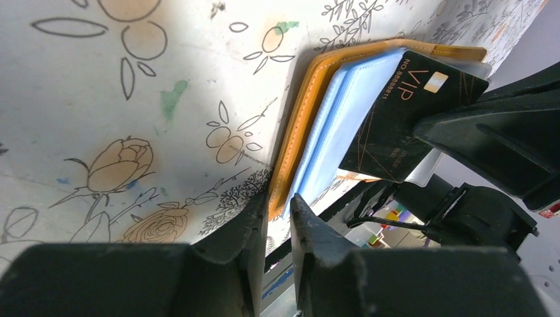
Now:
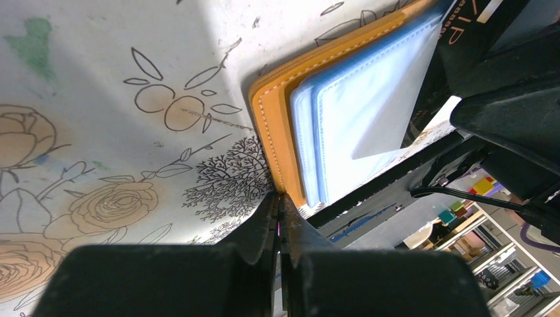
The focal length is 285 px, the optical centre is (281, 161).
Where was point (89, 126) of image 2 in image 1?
[172, 157]
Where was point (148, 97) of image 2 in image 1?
[215, 136]
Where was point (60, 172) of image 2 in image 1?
[137, 196]
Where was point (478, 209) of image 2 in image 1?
[385, 244]
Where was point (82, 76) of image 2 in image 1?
[186, 119]
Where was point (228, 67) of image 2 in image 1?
[265, 116]
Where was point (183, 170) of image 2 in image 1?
[212, 198]
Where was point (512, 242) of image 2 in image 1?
hidden
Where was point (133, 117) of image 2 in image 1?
[200, 151]
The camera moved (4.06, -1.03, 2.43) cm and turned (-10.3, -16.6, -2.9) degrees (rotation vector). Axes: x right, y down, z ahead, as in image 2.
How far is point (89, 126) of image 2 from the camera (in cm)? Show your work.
Match in image 1: (172, 157)
Lens distortion: small
With the camera's turn undone = (172, 157) rotated by (10.3, 16.6, 2.9) degrees = (260, 103)
Parallax in x = 260 - 89 = 171 px
Pixels from centre = 260 - 281 = -21 px
Depth = (focal length * move right - pixels from centre * move ahead) / parallax = (285 * 4.06 - (-21) * 2.43) / 171 = (1157.1 - (-51.03)) / 171 = 1208.13 / 171 = 7.1 cm
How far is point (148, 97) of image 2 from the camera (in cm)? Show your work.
Match in image 1: (215, 136)
Lens distortion: small
With the camera's turn undone = (215, 136) rotated by (10.3, 16.6, 2.9) degrees = (301, 83)
Parallax in x = 301 - 148 = 153 px
Pixels from centre = 301 - 281 = 20 px
Depth = (focal length * move right - pixels from centre * move ahead) / parallax = (285 * 4.06 - 20 * 2.43) / 153 = (1157.1 - 48.6) / 153 = 1108.5 / 153 = 7.2 cm
